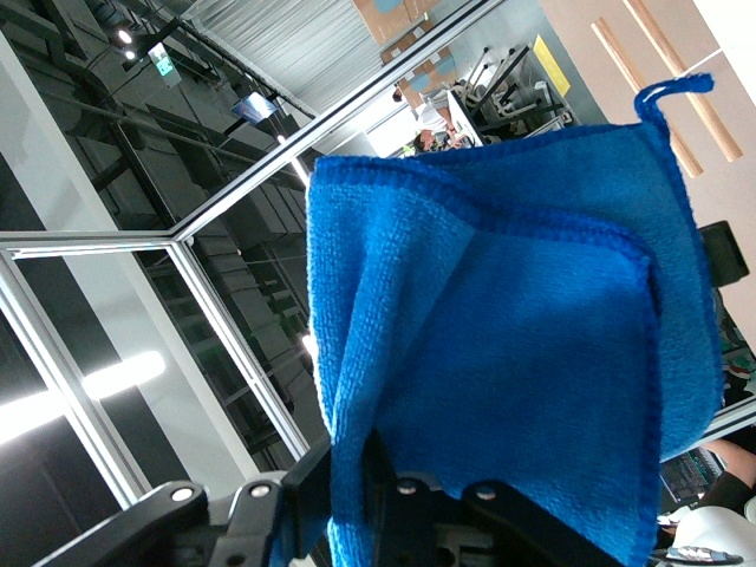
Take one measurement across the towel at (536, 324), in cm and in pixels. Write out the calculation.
True size ≈ 13.2 cm
Endpoints: (313, 333), (715, 318)
Apparent size = √((715 − 313)² + (333 − 318)²) = 402 px
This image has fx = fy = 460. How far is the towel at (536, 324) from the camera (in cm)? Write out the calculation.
Depth = focal length × true size / apparent size = 460 × 13.2 / 402 = 15.1 cm
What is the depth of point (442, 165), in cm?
14.3
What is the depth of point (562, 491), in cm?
14.0
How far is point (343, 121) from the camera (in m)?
1.17
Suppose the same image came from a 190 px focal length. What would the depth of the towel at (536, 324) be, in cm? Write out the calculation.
Depth = focal length × true size / apparent size = 190 × 13.2 / 402 = 6.2 cm
